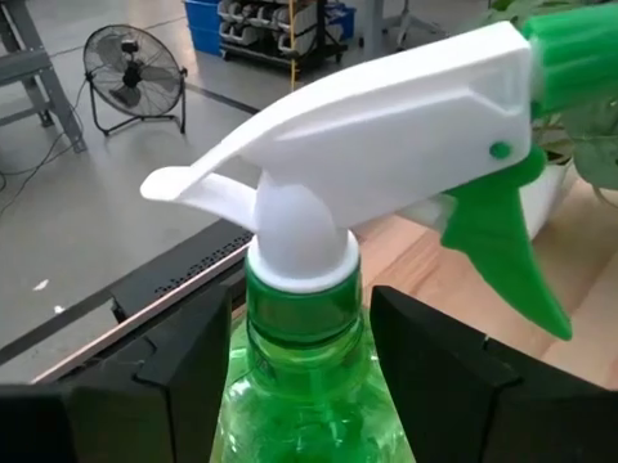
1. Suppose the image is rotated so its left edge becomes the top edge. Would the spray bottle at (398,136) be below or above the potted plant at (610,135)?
above
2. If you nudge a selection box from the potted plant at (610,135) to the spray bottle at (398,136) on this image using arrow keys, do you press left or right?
left
